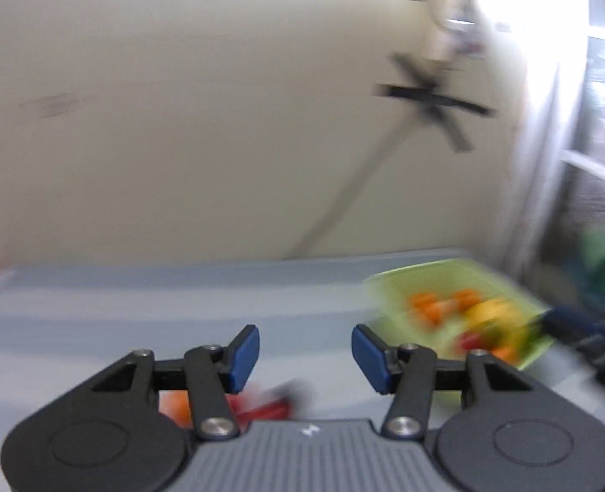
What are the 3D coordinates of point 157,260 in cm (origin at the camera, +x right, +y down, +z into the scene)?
(-19.0, 1.8, 38.5)

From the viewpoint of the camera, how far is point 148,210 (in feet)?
1.166

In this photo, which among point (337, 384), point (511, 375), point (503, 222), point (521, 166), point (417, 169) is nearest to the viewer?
point (511, 375)

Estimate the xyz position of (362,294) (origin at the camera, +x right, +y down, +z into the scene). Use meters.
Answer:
(0.072, 0.057, 0.370)

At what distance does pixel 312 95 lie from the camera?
1.163 feet

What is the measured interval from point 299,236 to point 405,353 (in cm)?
34.6

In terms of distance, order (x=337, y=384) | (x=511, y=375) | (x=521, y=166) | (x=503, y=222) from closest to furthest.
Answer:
(x=511, y=375)
(x=337, y=384)
(x=521, y=166)
(x=503, y=222)

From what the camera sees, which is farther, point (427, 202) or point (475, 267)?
point (427, 202)

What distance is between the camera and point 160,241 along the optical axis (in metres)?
0.377

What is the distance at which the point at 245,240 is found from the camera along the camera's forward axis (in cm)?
41.7

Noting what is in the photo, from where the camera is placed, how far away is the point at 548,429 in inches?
1.65

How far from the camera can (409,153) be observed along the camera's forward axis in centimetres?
43.2

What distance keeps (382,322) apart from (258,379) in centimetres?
14.3

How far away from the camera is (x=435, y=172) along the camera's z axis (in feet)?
1.514

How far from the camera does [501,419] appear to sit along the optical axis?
50 millimetres

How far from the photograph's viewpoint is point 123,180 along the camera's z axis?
0.328m

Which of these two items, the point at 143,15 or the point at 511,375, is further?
the point at 143,15

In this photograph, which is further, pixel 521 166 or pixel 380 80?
pixel 521 166

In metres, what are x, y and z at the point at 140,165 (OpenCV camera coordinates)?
(-0.189, -0.096, 0.328)

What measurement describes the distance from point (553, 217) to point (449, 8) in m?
0.429

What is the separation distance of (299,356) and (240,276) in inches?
5.79

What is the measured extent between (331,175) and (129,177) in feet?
0.843

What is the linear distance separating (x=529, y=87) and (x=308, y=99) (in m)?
0.450
